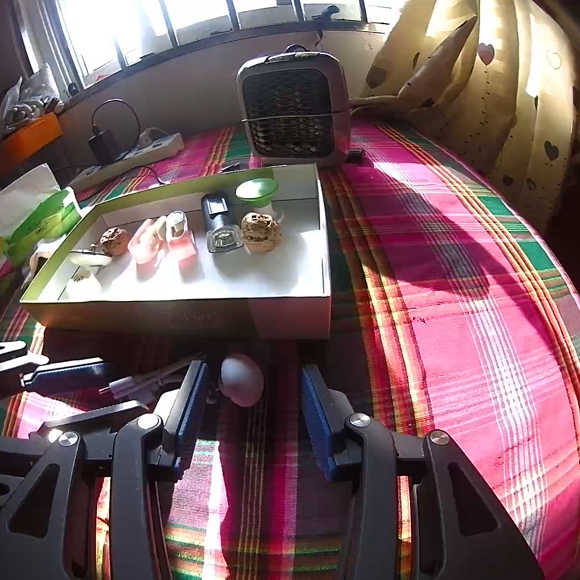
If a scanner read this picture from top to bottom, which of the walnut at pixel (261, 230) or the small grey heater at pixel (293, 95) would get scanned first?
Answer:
the small grey heater
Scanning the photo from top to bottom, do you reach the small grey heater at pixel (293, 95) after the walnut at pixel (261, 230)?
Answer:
no
